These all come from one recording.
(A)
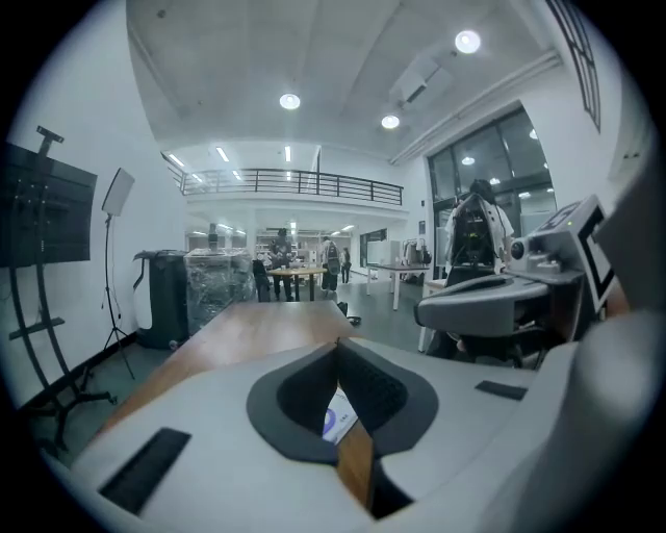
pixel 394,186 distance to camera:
17.8 ft
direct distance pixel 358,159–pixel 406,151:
5.7 ft
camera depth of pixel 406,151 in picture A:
14.8 ft
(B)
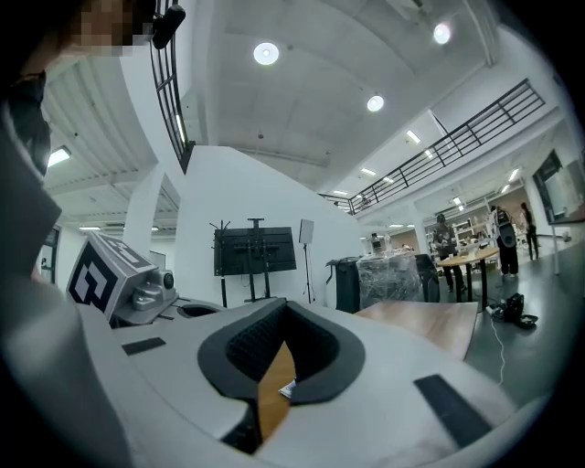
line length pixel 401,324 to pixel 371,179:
25.2 ft
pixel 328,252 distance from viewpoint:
8.9 ft
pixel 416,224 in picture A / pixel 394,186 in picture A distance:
5.6 ft
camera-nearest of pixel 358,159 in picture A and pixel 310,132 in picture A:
Pixel 310,132 in picture A
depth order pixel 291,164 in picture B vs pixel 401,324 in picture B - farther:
Pixel 291,164 in picture B
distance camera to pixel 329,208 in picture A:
15.2 ft
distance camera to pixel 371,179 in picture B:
20.7 ft
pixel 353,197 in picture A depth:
16.1 ft
